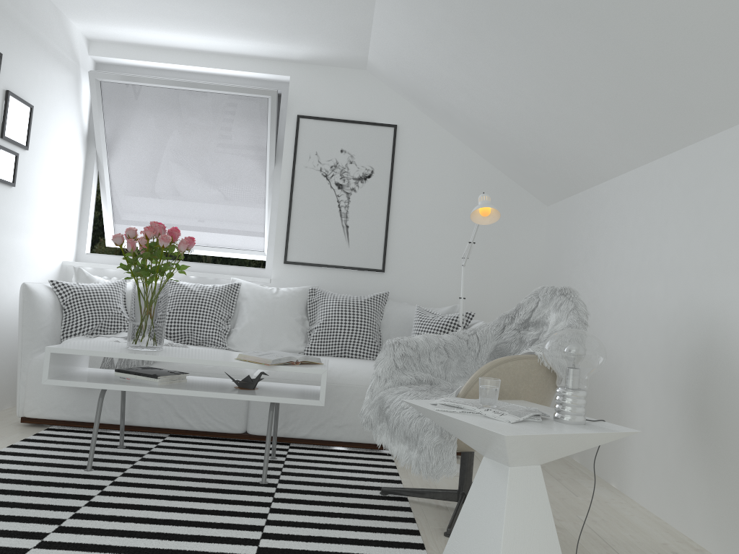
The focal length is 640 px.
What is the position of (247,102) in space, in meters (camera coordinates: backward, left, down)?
(-4.52, 0.86, -1.24)

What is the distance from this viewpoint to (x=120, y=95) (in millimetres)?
4499

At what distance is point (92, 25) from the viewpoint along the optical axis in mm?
4248

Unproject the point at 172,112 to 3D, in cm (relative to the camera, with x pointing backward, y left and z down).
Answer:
(-455, 140, -117)

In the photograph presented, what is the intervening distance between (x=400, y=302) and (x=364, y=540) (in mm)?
2188

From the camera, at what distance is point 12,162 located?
361cm

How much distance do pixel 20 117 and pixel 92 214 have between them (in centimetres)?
112

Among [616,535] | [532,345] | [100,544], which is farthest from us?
[532,345]

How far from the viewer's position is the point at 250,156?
4.70 m

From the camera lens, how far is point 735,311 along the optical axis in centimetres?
237

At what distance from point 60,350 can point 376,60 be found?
2.76 meters

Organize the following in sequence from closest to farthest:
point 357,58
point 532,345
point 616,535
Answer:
point 616,535
point 532,345
point 357,58

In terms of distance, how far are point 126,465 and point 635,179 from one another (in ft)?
9.27

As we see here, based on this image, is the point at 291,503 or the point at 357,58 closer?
the point at 291,503

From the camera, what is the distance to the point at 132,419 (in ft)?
11.2

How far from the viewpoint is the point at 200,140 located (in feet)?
15.3

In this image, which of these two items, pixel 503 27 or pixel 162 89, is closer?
pixel 503 27

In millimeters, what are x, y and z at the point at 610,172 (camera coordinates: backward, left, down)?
(-3513, -1325, -576)

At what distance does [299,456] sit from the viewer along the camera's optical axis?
3.26m

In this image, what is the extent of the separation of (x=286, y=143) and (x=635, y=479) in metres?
3.09

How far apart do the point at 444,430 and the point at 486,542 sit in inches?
18.1

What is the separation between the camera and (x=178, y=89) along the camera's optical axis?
4480 millimetres

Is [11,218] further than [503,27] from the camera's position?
Yes
